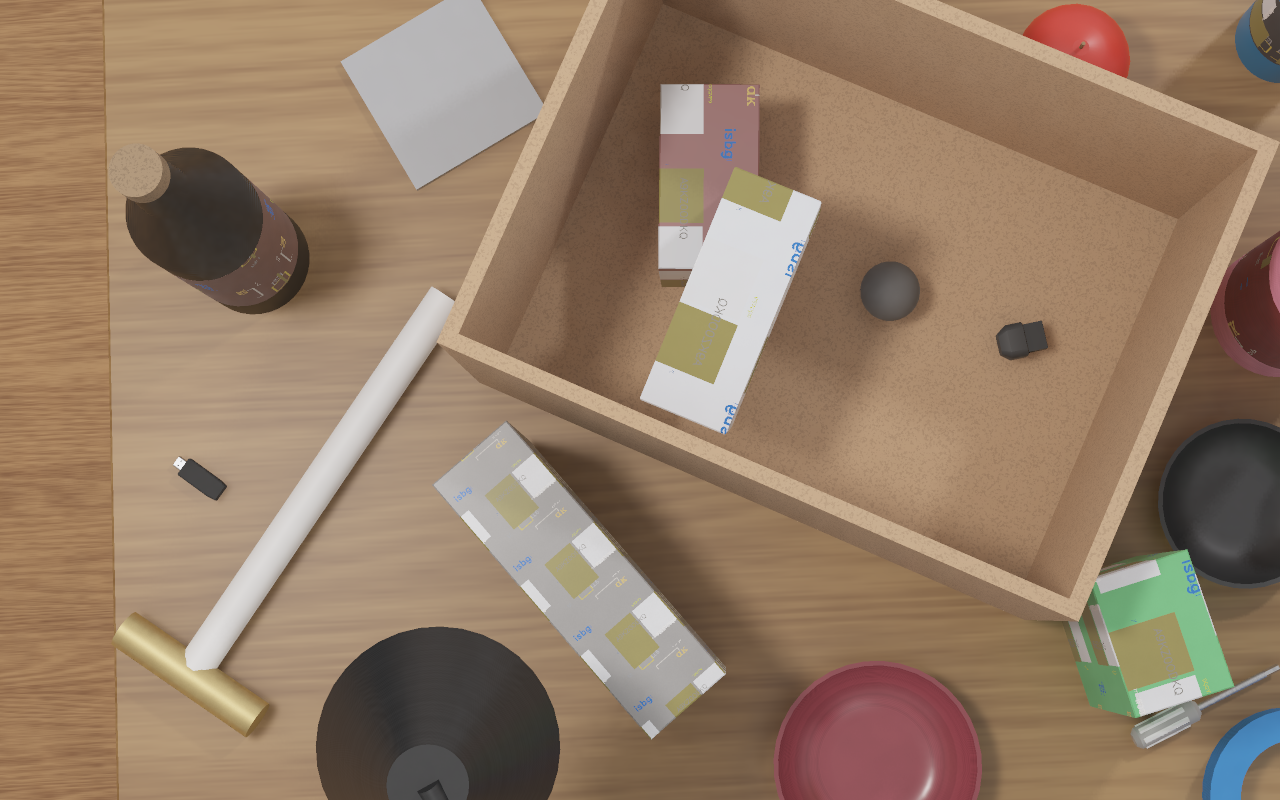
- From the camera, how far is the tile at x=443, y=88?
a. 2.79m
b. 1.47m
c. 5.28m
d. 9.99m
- b
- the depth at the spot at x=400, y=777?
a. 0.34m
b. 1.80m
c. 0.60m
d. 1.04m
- d
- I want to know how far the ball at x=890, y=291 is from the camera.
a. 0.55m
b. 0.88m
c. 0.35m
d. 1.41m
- d
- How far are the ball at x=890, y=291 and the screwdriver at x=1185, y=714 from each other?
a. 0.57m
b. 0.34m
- b
